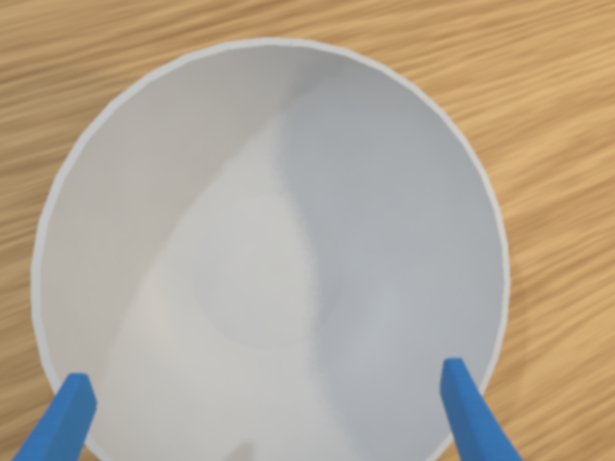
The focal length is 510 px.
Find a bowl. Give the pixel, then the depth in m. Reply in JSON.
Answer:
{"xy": [270, 276], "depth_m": 0.257}

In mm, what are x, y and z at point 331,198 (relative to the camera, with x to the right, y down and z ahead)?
(12, -17, 265)

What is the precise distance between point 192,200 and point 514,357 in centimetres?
20.3

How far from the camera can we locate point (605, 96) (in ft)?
1.055

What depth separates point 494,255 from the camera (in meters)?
0.229

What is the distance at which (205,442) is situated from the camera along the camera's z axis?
0.723ft

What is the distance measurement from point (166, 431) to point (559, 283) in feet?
0.773

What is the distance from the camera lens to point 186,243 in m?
0.246

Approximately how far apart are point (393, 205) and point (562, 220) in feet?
0.396

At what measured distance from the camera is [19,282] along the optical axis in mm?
231

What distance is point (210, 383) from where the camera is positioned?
24.0 cm

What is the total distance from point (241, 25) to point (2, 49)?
0.373 ft

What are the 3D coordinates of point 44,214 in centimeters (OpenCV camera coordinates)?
(-9.3, -0.6, 17.8)

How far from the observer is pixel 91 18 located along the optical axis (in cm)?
24.5

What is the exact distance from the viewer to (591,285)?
31.2 centimetres
